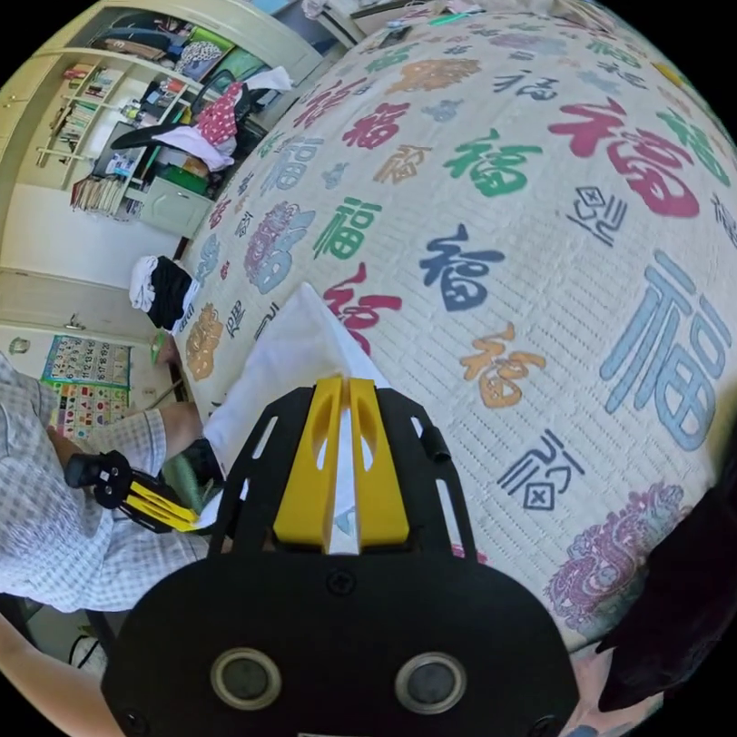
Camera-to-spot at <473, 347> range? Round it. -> ~23 cm
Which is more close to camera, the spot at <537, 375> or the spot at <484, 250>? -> the spot at <537, 375>
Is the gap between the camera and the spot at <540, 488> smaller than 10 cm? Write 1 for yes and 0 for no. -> 0
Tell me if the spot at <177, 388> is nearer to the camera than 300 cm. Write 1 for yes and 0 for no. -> 1
